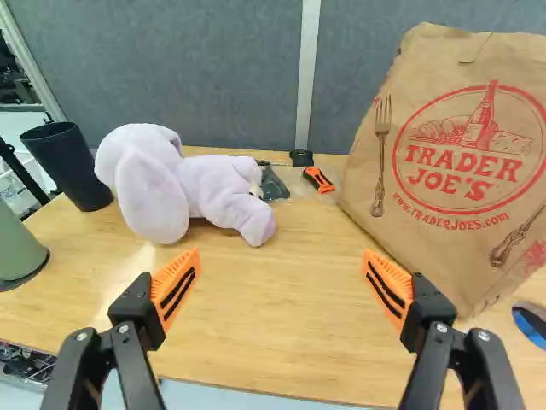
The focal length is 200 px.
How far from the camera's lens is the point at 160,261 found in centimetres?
35.6

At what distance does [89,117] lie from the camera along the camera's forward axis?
0.727 meters

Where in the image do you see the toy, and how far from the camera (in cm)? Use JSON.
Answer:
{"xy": [154, 183], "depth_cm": 29.9}

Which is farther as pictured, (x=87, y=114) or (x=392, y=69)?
(x=87, y=114)

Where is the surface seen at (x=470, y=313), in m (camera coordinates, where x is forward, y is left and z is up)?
(0.271, -0.258, -0.134)

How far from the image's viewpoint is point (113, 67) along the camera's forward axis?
615mm

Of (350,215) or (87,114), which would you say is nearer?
(350,215)

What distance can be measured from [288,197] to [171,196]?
9.99 inches

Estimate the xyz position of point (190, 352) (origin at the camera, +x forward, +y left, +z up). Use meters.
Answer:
(0.245, 0.109, -0.166)

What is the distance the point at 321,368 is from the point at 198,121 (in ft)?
2.440

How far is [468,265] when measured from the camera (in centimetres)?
27.4

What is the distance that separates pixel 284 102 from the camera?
0.620 m

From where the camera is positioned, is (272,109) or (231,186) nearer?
(231,186)

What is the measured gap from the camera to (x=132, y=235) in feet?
1.340

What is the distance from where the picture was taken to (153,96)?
0.655 metres

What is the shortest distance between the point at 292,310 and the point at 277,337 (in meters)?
0.041

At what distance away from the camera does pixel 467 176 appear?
0.284m

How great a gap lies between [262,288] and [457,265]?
284mm
